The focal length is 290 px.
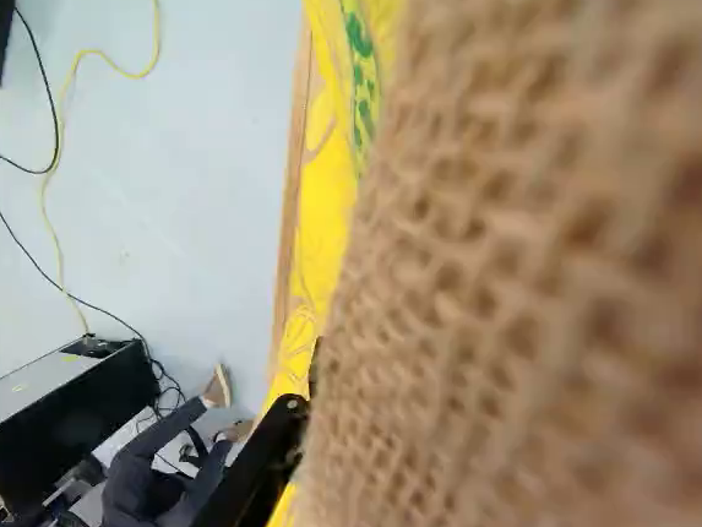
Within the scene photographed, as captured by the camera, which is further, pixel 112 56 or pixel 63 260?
pixel 63 260

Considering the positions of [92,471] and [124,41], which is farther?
[92,471]

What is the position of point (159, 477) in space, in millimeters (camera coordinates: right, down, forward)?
(-815, 914, 1206)

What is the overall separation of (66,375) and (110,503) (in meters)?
0.58

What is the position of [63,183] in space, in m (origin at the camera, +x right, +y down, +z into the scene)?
(-1.342, -0.373, 1.384)

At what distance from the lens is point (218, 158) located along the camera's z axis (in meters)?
1.18

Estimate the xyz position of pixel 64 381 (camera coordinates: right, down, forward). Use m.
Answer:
(-1.238, 0.512, 1.240)

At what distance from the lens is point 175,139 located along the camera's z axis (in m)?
1.20

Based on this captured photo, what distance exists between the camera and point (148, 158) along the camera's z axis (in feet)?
4.06

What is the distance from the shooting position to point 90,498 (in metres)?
1.98

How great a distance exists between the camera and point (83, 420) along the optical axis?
4.200ft

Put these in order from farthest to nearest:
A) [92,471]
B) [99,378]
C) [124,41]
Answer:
[92,471] > [99,378] > [124,41]

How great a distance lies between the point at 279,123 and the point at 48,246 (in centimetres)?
145.7

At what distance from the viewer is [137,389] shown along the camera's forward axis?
1507 millimetres

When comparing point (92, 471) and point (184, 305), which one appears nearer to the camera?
point (184, 305)

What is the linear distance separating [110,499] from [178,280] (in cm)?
90.2

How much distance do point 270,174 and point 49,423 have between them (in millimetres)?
1365

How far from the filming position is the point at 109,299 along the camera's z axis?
151.0 centimetres

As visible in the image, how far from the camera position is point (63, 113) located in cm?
128.0

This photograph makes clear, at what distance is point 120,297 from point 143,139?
789mm

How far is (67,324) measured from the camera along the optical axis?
1.67 meters

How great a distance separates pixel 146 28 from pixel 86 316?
1435 mm

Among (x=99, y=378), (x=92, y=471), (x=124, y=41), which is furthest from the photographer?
(x=92, y=471)
